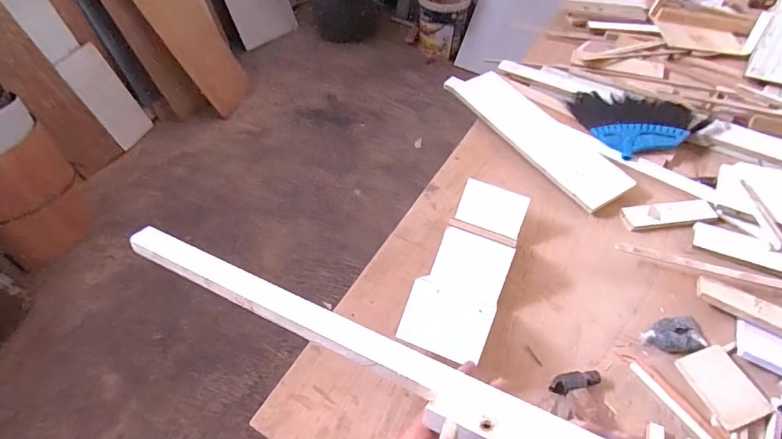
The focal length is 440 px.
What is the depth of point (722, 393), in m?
0.773
